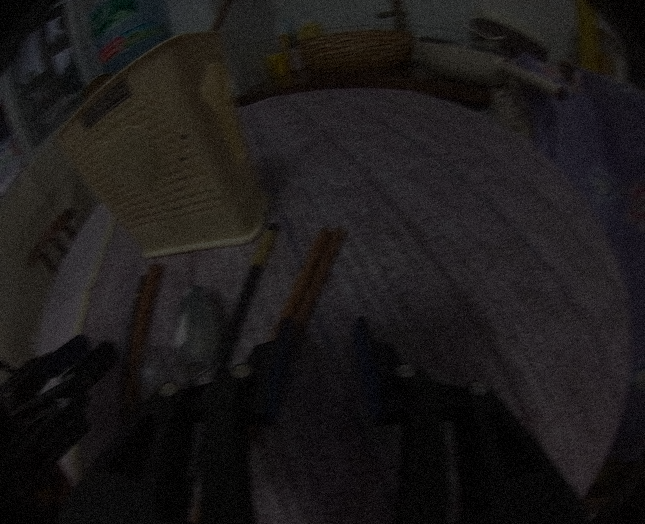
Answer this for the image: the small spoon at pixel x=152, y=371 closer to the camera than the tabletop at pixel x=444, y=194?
yes
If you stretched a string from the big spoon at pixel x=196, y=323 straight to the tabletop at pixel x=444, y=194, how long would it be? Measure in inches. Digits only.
8.1
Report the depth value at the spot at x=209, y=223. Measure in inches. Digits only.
6.7
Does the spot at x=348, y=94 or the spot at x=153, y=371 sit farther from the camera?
spot at x=348, y=94
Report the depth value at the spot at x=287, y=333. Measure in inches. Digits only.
4.2
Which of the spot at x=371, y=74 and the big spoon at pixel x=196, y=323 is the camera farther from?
spot at x=371, y=74
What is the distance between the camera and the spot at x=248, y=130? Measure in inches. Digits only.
13.8
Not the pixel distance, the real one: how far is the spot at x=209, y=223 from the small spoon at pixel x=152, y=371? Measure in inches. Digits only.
4.4
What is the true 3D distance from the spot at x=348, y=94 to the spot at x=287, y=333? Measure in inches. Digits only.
18.6
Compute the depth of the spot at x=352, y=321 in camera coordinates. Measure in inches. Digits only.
5.2
